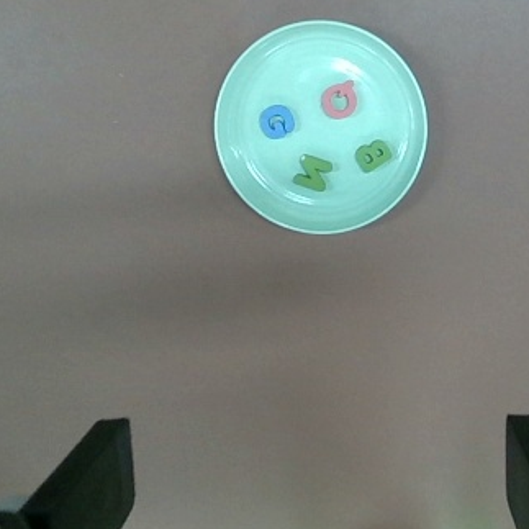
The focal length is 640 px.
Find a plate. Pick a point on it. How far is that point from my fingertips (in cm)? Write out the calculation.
Where the fingertips would meet: at (319, 428), depth ≈ 16.4 cm
Plate: at (318, 108), depth ≈ 60.6 cm
Forward = object depth - fingertip depth = 60.6 - 16.4 = 44.2 cm
Right of the fingertips ≈ -2.9 cm
Down from the fingertips ≈ -14.4 cm
Distance = sqrt(forward^2 + right^2 + down^2) = sqrt(44.2^2 + (-2.9)^2 + (-14.4)^2) = 46.6 cm
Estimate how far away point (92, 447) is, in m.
0.13
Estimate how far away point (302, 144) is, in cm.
61.3
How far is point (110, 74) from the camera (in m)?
0.61
